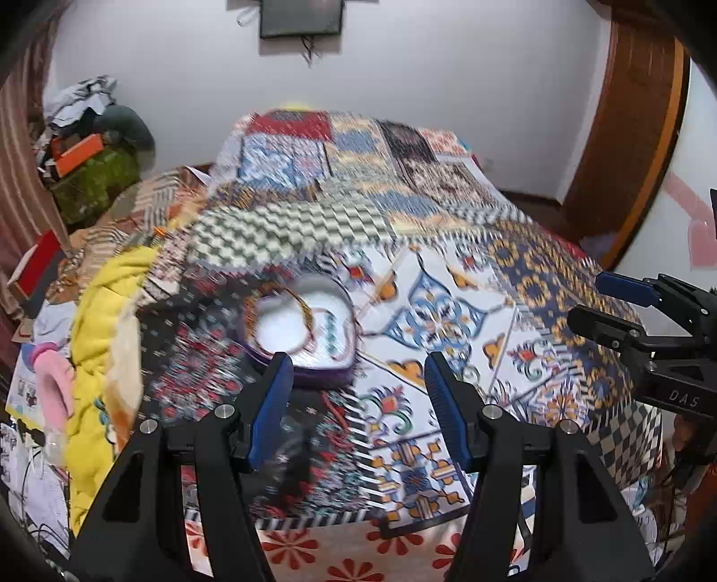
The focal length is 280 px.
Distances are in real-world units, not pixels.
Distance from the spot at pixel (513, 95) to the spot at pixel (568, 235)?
42.9 inches

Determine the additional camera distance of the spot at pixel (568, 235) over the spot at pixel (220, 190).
44.8 inches

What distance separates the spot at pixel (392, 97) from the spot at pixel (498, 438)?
63.4 inches

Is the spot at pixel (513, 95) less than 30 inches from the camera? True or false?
false

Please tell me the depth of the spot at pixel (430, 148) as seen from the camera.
28.3 inches

